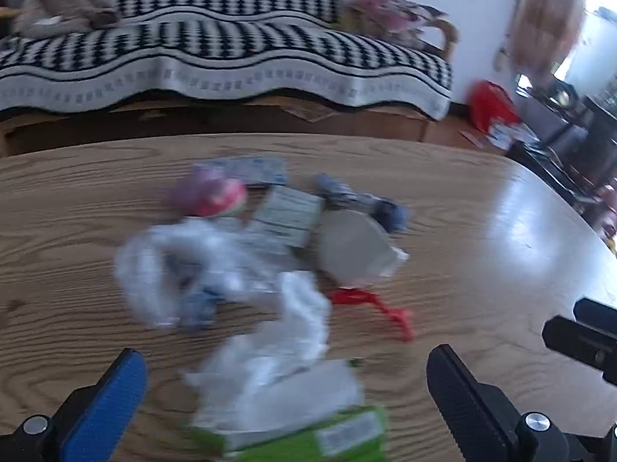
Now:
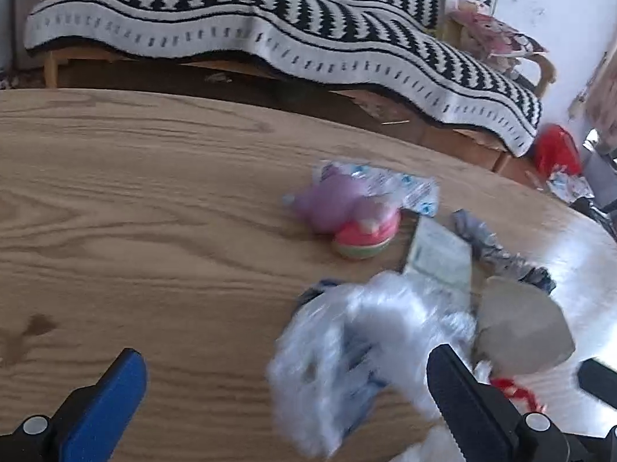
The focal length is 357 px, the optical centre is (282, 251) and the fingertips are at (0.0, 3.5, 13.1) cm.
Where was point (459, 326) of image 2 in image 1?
[263, 244]
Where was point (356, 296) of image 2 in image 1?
[160, 230]
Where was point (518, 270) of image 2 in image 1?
[364, 206]
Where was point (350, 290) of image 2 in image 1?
[159, 227]
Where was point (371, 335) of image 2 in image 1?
[186, 257]
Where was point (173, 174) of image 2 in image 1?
[92, 199]
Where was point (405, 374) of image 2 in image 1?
[226, 282]
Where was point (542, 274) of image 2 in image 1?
[382, 205]
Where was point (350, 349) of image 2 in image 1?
[176, 269]
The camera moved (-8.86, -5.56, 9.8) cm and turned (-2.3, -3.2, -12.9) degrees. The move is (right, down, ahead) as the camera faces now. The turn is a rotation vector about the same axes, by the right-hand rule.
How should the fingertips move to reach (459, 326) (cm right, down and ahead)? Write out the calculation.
Match in image 1: (263, 244)
Lens distortion: too large to triangulate
Estimated depth: about 16.7 cm
Right of the camera: about 9.3 cm
Down from the camera: about 3.9 cm
Offset = (right, down, depth) - fingertips = (9.3, 3.9, 16.7) - (0.0, 3.5, 13.1) = (9.3, 0.4, 3.6) cm
Between the fingers? no
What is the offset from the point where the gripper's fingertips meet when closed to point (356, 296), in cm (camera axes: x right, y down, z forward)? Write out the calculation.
Match in image 1: (160, 230)
Lens distortion: small
Without the rotation = (160, 230) rotated by (2.3, 3.2, 12.9) degrees = (190, 192)
Disparity in x = 190 - 356 = -166 px
Pixels from centre = 190 - 282 = -92 px
Depth = (focal length * move right - pixels from centre * move ahead) / disparity = (357 * (-8.86) - (-92) * 9.8) / (-166) = (-3163.02 - (-901.6)) / (-166) = -2261.42 / (-166) = 13.6 cm
Right of the camera = (x - centre x) * depth / focal length = (356 - 282) * 13.6 / 357 = 2.8 cm
Down from the camera = (y - centre y) * depth / focal length = (296 - 251) * 13.6 / 357 = 1.7 cm
Offset = (right, down, depth) - fingertips = (2.8, 1.7, 13.6) - (0.0, 3.5, 13.1) = (2.8, -1.8, 0.5) cm
Between the fingers? maybe
